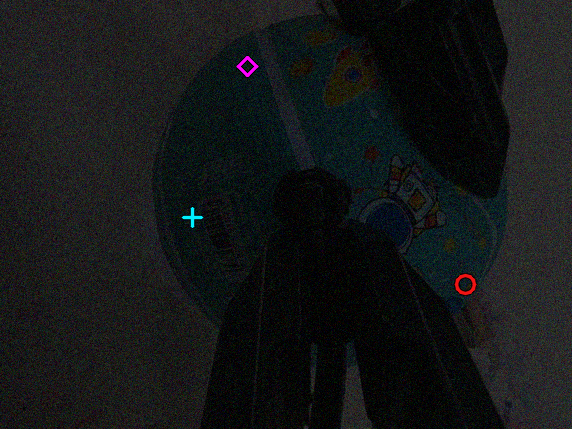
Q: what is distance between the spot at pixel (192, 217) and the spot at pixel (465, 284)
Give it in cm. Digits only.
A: 10.0
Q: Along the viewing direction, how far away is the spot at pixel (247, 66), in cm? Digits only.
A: 12.6
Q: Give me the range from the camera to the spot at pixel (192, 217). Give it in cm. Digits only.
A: 12.2
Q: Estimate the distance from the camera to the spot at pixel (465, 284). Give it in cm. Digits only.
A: 12.5
